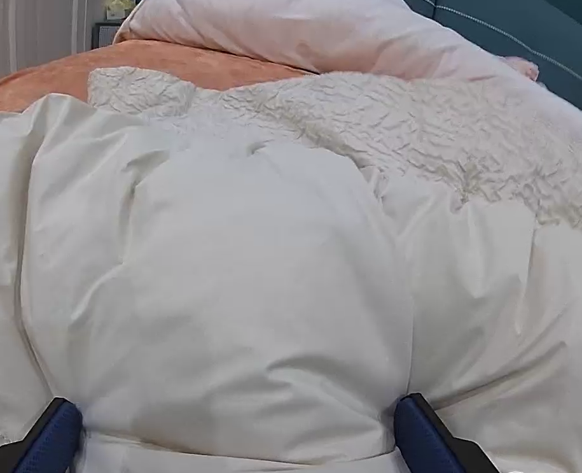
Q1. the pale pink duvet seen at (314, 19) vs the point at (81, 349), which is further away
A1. The pale pink duvet seen at (314, 19), by depth.

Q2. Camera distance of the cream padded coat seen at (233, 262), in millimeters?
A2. The cream padded coat seen at (233, 262) sits about 103 millimeters away.

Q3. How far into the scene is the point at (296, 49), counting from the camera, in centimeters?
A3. Around 79.7 centimeters.

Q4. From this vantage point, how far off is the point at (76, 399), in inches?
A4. I'd estimate 3.7 inches.

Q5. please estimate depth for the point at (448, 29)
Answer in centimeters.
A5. Its depth is about 77.8 centimeters.

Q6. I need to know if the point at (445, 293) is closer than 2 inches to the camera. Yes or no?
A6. no

